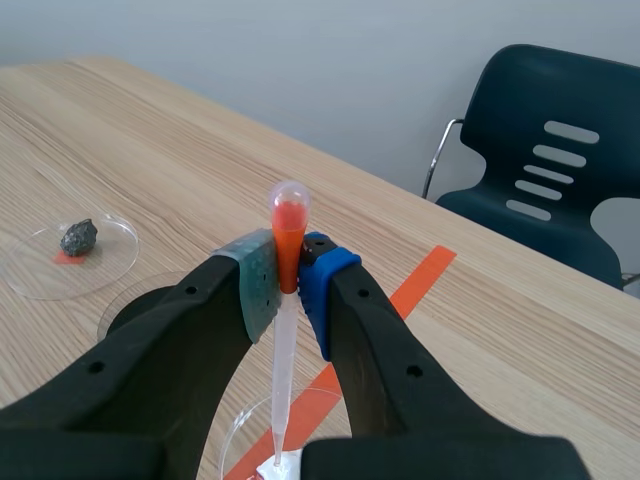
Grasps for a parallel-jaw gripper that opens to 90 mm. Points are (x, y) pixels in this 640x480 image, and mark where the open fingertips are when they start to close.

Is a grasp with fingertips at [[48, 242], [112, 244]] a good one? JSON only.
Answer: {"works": true}

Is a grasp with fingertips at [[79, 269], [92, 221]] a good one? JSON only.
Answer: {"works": true}

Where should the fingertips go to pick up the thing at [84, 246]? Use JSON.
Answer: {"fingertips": [[31, 253], [126, 232]]}

